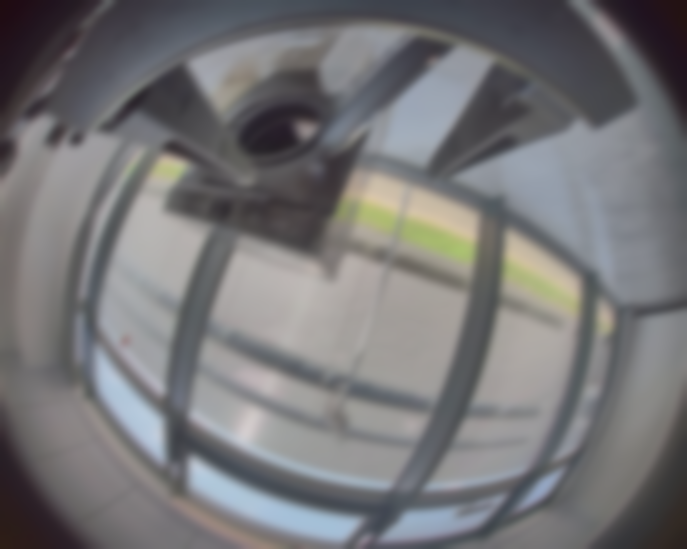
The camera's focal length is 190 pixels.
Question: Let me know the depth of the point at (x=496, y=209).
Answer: 89 centimetres.

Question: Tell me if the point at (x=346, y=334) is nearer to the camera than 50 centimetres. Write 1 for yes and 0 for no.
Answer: 0

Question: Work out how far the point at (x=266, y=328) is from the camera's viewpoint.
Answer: 91 centimetres.

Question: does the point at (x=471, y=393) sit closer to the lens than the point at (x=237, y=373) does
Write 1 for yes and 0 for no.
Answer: 1

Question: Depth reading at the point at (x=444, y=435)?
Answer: 69 centimetres.

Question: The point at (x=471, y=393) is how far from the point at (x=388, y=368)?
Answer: 44 centimetres.

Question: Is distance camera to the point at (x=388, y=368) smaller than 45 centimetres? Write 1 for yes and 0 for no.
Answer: 0

